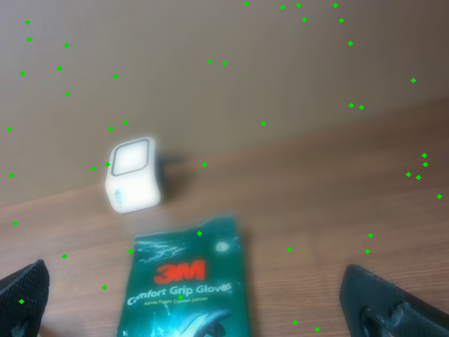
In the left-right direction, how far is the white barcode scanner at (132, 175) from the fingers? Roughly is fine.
For the white barcode scanner at (132, 175): 11 cm left.
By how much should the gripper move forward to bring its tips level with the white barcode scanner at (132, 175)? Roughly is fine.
38 cm forward.
